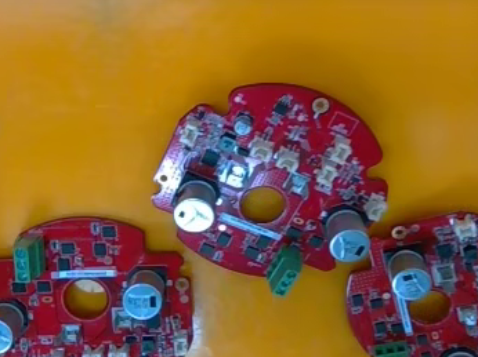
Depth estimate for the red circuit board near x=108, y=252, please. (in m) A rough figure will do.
0.24 m
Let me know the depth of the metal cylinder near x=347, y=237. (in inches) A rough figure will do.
8 in
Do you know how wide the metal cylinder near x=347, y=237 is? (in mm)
16 mm
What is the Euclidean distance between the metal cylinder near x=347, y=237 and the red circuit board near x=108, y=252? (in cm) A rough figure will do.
10 cm
